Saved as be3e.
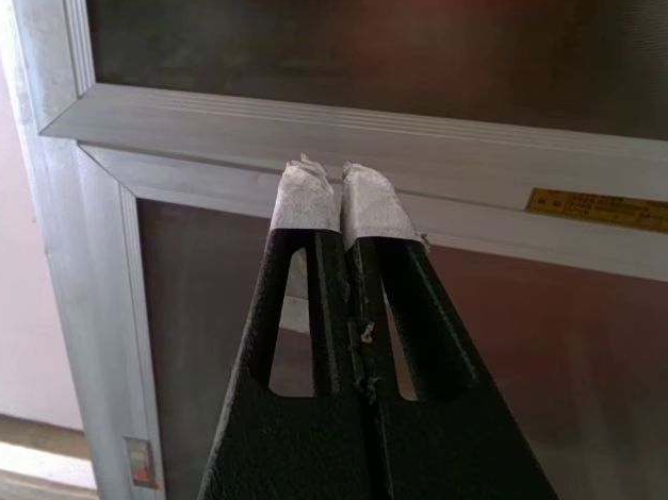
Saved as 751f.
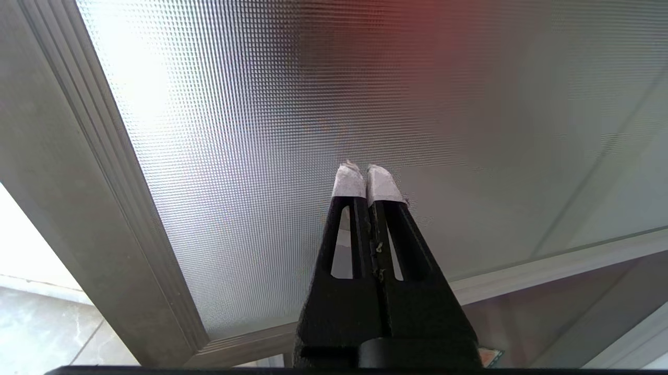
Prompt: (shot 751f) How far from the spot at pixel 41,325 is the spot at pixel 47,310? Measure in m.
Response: It's about 0.052 m.

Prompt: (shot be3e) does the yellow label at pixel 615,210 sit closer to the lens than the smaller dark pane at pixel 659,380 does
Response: Yep

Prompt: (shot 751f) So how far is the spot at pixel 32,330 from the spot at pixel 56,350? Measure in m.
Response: 0.132 m or so.

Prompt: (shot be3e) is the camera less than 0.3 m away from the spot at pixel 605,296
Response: Nope

